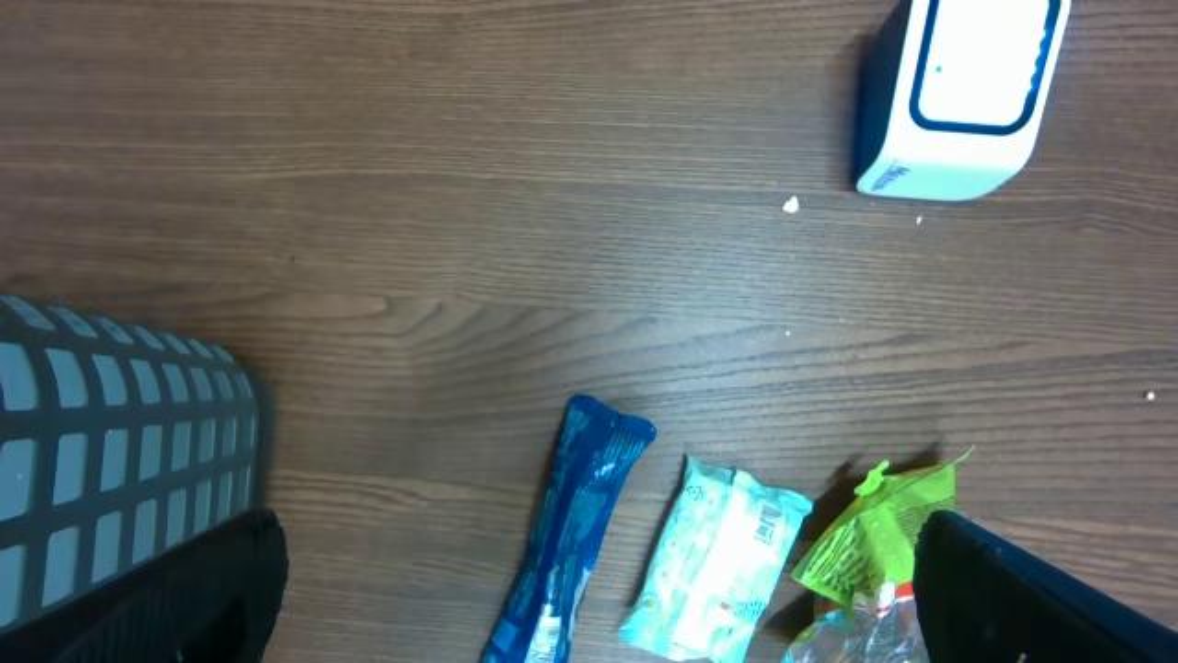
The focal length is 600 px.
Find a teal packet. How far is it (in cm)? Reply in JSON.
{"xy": [733, 523], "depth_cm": 37.3}
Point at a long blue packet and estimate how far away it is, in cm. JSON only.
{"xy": [608, 439], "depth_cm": 37.7}
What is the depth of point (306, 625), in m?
0.404
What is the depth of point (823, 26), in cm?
42.4
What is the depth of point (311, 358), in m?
0.416
